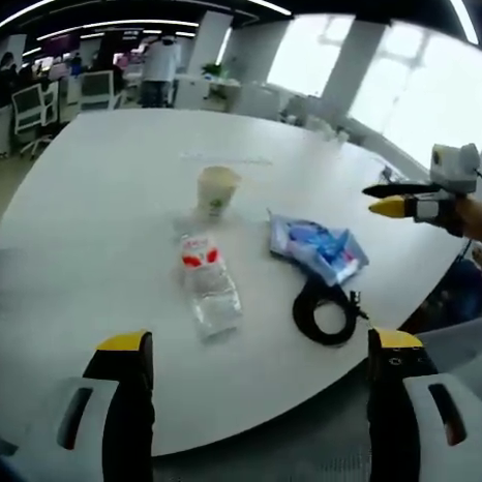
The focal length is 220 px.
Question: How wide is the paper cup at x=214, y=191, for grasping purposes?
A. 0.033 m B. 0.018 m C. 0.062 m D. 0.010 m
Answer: C. 0.062 m

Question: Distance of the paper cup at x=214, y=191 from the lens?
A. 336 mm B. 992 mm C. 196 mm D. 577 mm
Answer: A. 336 mm

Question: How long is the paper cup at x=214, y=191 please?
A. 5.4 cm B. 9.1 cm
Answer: B. 9.1 cm

